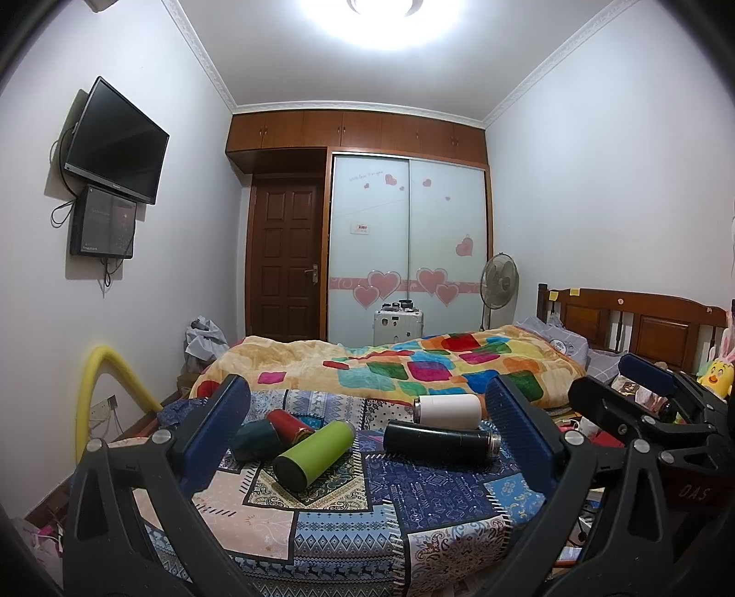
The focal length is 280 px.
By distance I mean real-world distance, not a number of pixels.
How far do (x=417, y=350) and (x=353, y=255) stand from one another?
137.6 centimetres

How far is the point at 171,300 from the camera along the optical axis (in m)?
1.55

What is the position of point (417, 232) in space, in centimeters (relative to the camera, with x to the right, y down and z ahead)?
(43.3, -56.4, 244.0)

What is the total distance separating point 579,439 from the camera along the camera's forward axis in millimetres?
63

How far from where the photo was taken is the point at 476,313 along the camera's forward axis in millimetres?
2502

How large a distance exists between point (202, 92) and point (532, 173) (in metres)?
2.64

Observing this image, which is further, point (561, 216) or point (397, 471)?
point (561, 216)

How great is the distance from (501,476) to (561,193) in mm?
1806

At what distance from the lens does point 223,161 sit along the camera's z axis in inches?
86.04

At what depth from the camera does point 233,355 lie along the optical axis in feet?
3.09

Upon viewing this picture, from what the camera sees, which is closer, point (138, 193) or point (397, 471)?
point (397, 471)

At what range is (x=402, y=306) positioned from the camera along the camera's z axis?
87.56 inches

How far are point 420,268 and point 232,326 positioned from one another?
2.01m

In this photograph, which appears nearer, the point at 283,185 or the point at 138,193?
the point at 138,193

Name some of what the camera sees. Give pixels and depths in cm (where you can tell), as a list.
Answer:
- patterned cloth (349, 519): 29.0 cm
- green cup (314, 455): 37.9 cm
- black cup (439, 444): 42.2 cm
- red cup (288, 422): 47.7 cm
- yellow foam tube (84, 389)
- dark teal cup (252, 440): 40.3 cm

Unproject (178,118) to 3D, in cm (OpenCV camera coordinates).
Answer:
(-127.6, -118.8, 128.8)

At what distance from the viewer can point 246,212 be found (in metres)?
2.87

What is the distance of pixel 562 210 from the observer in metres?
1.47
